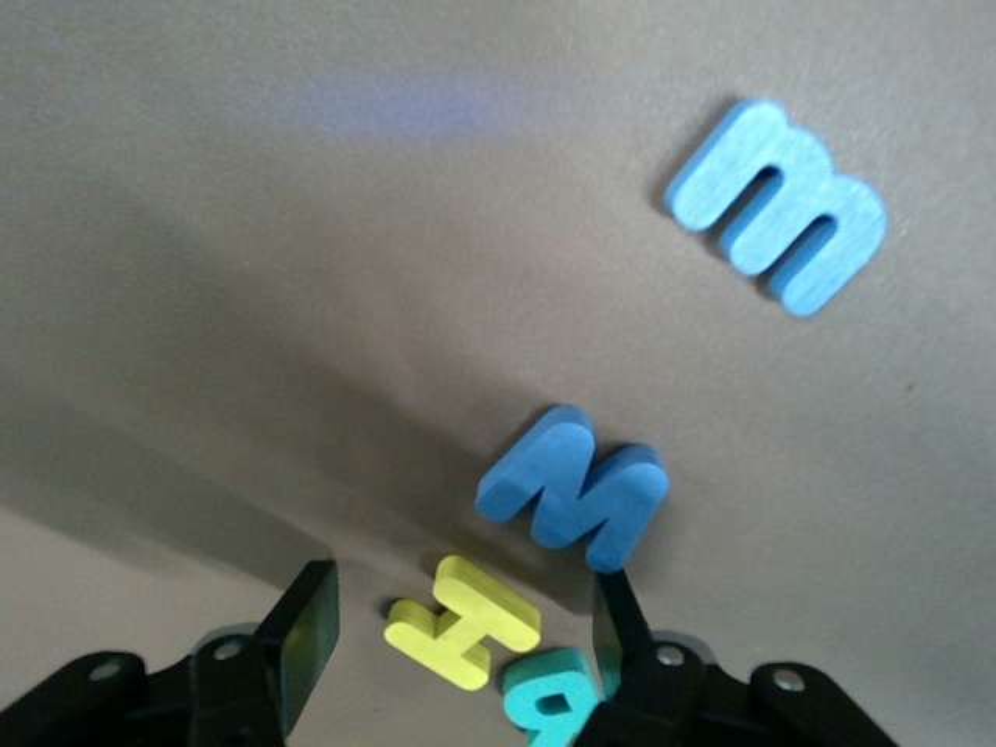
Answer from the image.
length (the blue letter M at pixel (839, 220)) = 4 centimetres
